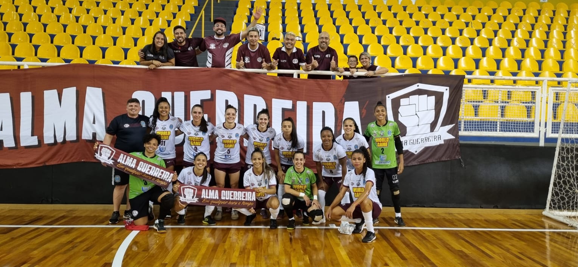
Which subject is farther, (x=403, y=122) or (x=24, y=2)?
(x=24, y=2)

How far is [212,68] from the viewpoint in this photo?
6.39 m

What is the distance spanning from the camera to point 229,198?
5548mm

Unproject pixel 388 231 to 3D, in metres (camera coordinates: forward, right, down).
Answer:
(5.56, 1.35, 1.33)

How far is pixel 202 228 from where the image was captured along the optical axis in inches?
217

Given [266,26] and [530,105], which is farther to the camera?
[266,26]

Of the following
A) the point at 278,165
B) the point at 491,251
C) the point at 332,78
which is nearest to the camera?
the point at 491,251

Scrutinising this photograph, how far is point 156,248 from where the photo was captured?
453 cm

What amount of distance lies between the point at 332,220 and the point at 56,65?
4.82 metres

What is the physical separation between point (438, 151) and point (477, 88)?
1.24 metres

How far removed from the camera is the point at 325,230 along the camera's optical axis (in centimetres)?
550

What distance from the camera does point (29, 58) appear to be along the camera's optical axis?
8.53 metres

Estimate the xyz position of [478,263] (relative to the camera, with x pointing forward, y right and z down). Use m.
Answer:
(4.23, 1.96, 1.35)

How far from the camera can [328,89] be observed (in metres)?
6.59

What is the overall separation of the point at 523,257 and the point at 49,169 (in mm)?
6648

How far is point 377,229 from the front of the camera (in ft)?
18.5

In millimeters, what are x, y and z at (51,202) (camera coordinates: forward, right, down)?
(6417, -3763, 1097)

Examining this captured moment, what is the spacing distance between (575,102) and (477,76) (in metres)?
1.85

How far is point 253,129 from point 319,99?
1254 mm

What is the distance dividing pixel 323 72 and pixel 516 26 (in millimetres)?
9806

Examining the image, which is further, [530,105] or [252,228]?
[530,105]

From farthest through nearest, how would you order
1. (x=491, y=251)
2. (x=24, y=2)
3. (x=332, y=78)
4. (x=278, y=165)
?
(x=24, y=2) → (x=332, y=78) → (x=278, y=165) → (x=491, y=251)

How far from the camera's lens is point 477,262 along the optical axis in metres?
4.28
